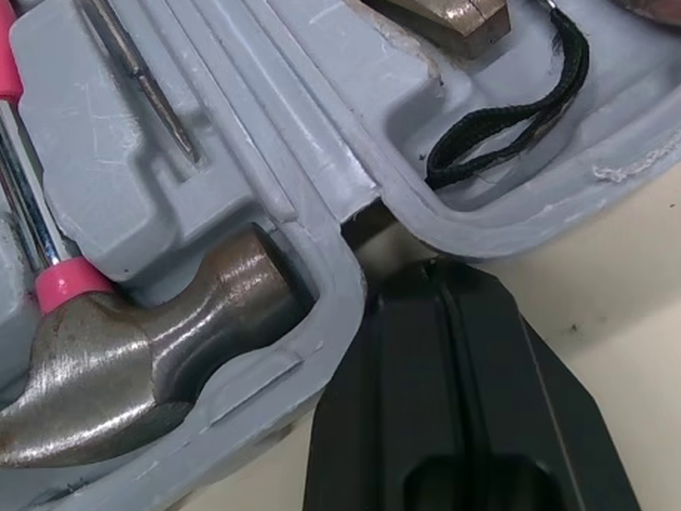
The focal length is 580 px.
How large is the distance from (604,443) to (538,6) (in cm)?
7.9

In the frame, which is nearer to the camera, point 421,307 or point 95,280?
point 421,307

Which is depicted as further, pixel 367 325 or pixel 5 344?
pixel 5 344

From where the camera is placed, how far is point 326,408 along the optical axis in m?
0.071

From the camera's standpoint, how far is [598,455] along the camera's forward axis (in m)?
0.060

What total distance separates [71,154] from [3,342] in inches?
1.39

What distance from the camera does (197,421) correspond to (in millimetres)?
86

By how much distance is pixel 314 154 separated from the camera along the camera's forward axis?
93 millimetres

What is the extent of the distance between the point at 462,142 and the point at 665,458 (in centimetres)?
6.2

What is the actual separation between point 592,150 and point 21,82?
0.111 meters

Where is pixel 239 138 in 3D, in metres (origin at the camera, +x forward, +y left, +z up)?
(0.098, 0.017, 0.020)

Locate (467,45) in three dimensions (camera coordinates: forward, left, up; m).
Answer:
(0.097, -0.021, 0.036)

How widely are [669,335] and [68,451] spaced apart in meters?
0.100

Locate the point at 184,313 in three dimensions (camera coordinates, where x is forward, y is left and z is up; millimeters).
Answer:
(94, 25, -9)

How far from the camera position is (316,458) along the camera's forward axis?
0.064m

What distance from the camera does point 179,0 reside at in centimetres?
10.9

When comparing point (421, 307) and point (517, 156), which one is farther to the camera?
point (517, 156)

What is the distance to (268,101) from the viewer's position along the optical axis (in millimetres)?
98

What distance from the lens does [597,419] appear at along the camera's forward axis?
6.5 centimetres

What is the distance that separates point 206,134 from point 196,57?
0.045 feet

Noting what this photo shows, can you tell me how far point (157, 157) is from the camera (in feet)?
0.358
